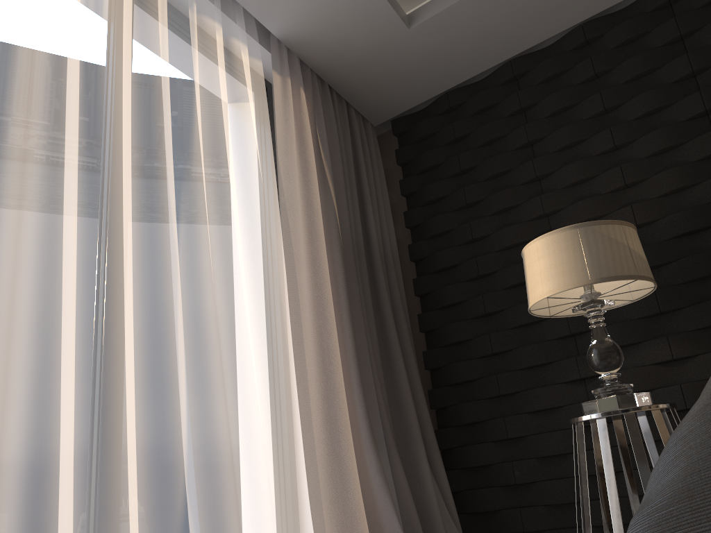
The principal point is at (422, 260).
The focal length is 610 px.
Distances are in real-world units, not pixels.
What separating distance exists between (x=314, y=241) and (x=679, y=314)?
1.57 meters

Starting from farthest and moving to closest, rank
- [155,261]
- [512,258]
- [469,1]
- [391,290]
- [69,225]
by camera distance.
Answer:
[391,290] > [512,258] > [469,1] > [155,261] > [69,225]

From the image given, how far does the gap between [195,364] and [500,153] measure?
1876 mm

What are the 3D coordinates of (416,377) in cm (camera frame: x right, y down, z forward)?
(-3, 59, 306)

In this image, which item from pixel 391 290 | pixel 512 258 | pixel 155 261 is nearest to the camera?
pixel 155 261

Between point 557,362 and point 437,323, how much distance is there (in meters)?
0.68

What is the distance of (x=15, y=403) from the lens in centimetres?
139

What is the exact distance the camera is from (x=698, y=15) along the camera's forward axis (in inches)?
108

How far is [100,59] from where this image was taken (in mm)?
1853

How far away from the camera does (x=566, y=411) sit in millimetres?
2702

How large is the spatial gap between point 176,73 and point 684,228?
2.09m

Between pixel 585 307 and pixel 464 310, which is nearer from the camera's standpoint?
pixel 585 307

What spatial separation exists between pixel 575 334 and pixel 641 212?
0.61 m

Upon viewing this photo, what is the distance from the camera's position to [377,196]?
3.44m

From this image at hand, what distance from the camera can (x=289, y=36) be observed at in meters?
2.86

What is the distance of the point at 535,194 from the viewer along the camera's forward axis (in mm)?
3033

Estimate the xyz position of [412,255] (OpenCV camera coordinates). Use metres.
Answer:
(-0.06, -0.03, 3.34)

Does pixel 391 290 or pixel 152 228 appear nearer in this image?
pixel 152 228

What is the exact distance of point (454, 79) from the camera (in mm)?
3348

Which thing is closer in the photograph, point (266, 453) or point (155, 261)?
point (155, 261)

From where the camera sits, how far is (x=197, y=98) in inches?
87.3

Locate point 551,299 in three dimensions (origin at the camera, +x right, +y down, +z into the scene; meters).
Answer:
(0.52, 0.16, 2.45)

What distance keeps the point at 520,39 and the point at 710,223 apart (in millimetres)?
1327
